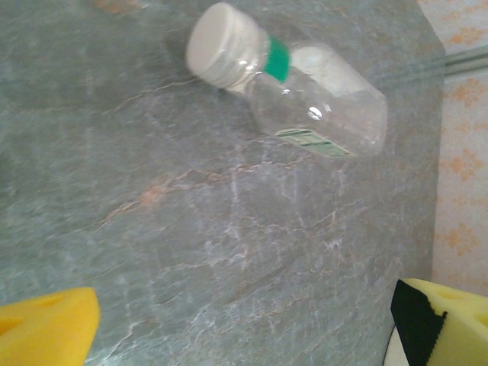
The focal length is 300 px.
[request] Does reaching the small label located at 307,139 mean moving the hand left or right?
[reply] right
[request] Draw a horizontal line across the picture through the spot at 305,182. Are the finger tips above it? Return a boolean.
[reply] false
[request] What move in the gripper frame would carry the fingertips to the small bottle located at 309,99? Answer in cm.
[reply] right by 4.0, up by 3.8, forward by 12.2
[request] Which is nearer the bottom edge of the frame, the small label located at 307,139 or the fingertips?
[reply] the fingertips
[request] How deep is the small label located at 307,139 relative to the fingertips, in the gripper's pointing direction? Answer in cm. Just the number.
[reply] 13.9
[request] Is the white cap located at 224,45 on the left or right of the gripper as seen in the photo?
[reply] left
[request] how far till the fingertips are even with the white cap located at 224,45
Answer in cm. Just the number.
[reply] 9.2
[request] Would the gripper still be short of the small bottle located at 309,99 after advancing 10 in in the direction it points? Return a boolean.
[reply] false
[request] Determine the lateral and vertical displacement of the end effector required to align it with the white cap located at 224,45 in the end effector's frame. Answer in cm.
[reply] left by 1.0, up by 6.9
